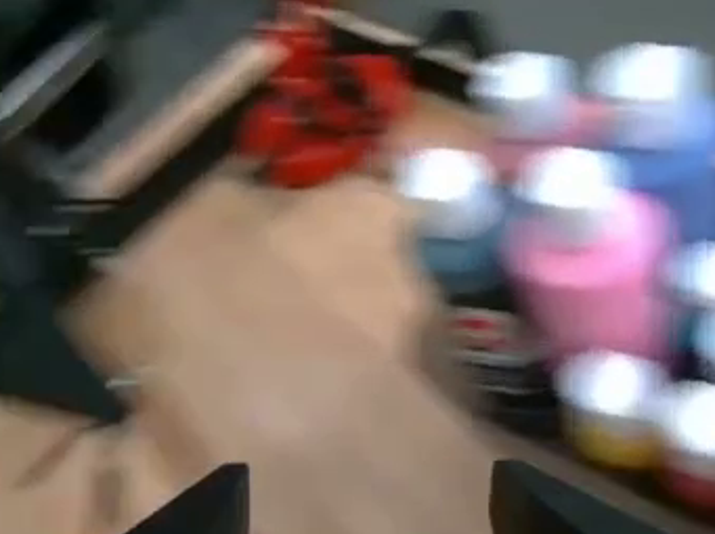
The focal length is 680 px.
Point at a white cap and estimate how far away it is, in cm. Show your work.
Pixel: (521, 89)
Endpoints: (522, 53), (522, 137)
Size in pixels = 137 - 53 = 84 px
Real size ≈ 3.2 cm
Depth = focal length × real size / size in pixels = 680 × 3.2 / 84 = 25.9 cm
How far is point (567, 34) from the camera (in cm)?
190.4
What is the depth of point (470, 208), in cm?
25.9
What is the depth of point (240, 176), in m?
0.645
